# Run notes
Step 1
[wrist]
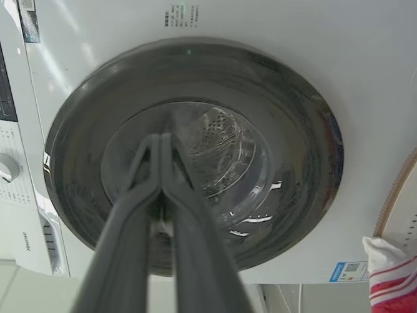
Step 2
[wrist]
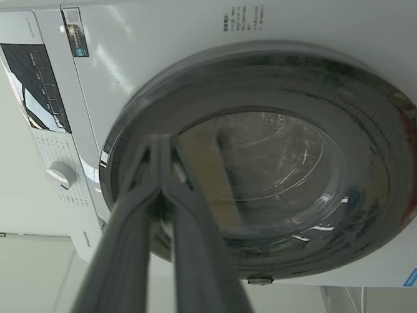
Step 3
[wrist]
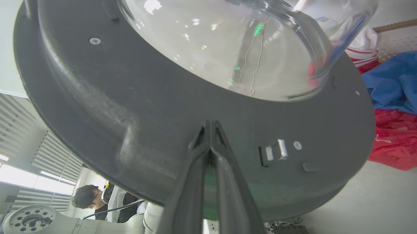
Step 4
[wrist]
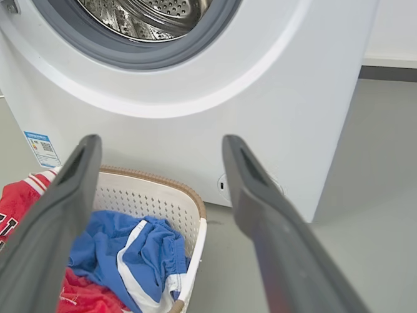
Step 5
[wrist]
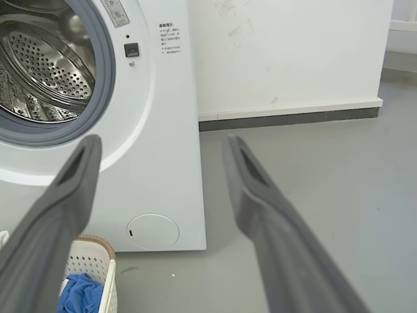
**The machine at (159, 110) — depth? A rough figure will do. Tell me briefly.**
About 20 in from the camera.

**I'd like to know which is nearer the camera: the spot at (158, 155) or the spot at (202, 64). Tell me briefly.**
Looks like the spot at (158, 155).

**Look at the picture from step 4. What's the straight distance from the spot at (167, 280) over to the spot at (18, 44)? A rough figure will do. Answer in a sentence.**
That's roughly 18 in.

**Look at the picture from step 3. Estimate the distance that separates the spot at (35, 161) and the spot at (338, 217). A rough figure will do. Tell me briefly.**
About 143 in.

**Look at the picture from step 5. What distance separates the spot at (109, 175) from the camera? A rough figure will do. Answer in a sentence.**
It's 23 in away.

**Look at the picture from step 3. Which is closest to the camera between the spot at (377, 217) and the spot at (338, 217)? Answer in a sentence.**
It looks like the spot at (377, 217) is nearer.

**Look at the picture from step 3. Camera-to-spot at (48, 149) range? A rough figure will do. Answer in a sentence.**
The depth is 102 in.

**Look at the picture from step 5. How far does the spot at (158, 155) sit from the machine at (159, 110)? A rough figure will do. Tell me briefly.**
4 in or so.

